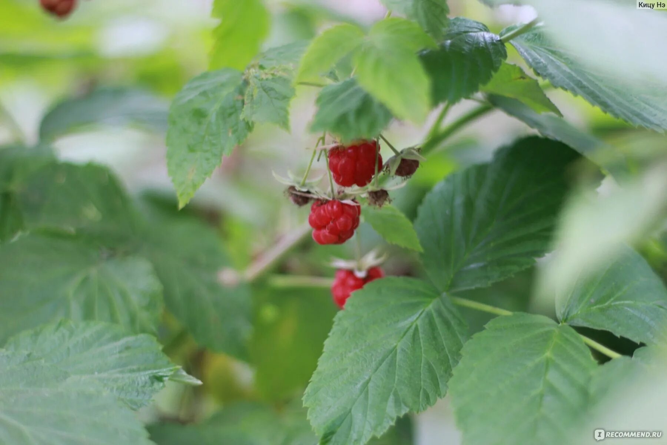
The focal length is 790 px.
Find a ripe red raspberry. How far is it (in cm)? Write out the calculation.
Location: (355, 163)
Edge pixels: (331, 171), (380, 154)
Apparent size = √((380 − 331)² + (171 − 154)²) = 52 px
Actual size ≈ 1.6 cm
Distance from the camera = focal length × actual size / apparent size = 790 × 1.6 / 52 = 24.3 cm
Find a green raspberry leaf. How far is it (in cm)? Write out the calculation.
Location: (100, 357)
Edge pixels: (10, 338), (199, 383)
Apparent size = √((199 − 10)² + (383 − 338)²) = 194 px
Actual size ≈ 6.5 cm
Distance from the camera = focal length × actual size / apparent size = 790 × 6.5 / 194 = 26.5 cm
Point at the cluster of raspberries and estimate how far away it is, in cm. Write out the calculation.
Location: (349, 211)
Edge pixels: (334, 301), (362, 141)
Apparent size = √((362 − 334)² + (301 − 141)²) = 162 px
Actual size ≈ 5.4 cm
Distance from the camera = focal length × actual size / apparent size = 790 × 5.4 / 162 = 26.3 cm
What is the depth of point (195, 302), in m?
0.359
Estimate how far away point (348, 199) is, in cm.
26.4
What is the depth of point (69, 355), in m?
0.265
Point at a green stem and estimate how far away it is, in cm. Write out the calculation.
Location: (507, 312)
Edge pixels: (450, 297), (620, 355)
Apparent size = √((620 − 450)² + (355 − 297)²) = 180 px
Actual size ≈ 6.3 cm
Distance from the camera = focal length × actual size / apparent size = 790 × 6.3 / 180 = 27.6 cm
